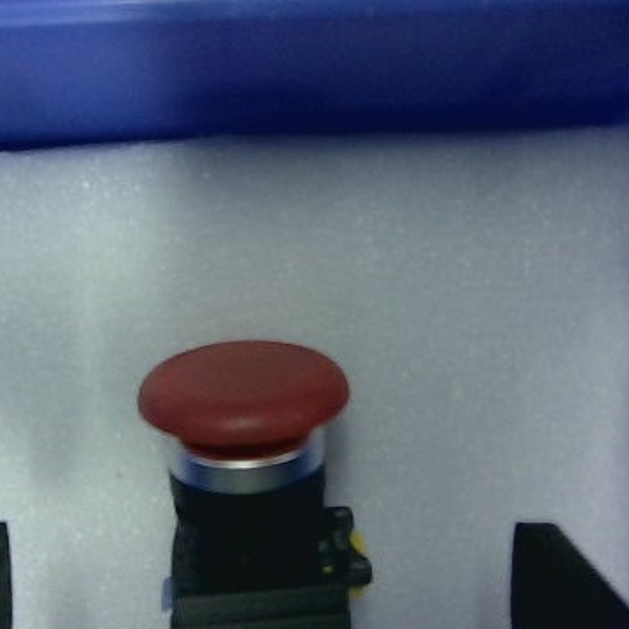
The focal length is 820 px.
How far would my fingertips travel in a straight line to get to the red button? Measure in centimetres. 3.7
